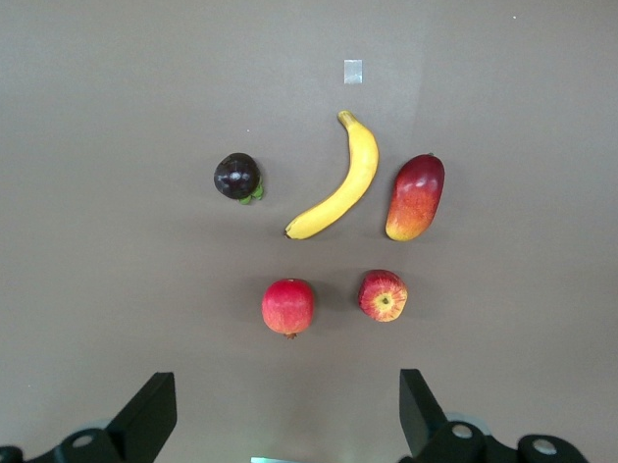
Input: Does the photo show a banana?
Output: Yes
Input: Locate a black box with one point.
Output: No black box in this image
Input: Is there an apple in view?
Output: Yes
